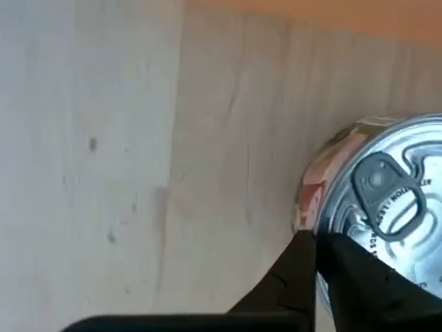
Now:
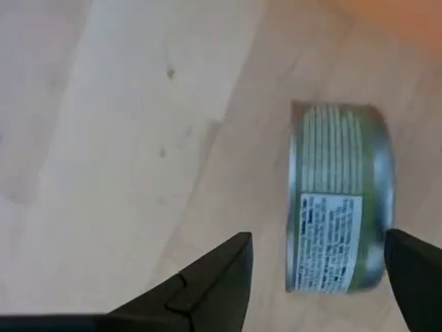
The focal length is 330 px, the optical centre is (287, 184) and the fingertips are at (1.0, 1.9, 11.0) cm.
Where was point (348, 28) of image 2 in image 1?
[287, 34]
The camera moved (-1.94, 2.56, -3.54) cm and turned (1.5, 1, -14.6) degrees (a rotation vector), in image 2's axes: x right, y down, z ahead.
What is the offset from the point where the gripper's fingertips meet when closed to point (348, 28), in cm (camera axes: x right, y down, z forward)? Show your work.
Match in image 1: (287, 34)
Lens distortion: small
With the camera's turn undone = (287, 34) rotated by (-1.5, -1, 14.6) degrees = (318, 48)
Parallax in x = 318 - 348 = -30 px
Pixels from centre = 318 - 287 = 31 px
Depth = (focal length × move right - pixels from centre × move ahead) / parallax = (330 × (-1.94) - 31 × (-3.54)) / (-30) = (-640.2 - (-109.74)) / (-30) = -530.46 / (-30) = 17.7 cm
Right of the camera = (x - centre x) × depth / focal length = (348 - 287) × 17.7 / 330 = 3.3 cm
Down from the camera = (y - centre y) × depth / focal length = (28 - 184) × 17.7 / 330 = -8.4 cm
From the fingertips = (right, down, depth) - fingertips = (3.3, -8.4, 17.7) - (1.0, 1.9, 11.0) = (2.3, -10.3, 6.7) cm
Is that point where the fingertips would close? no
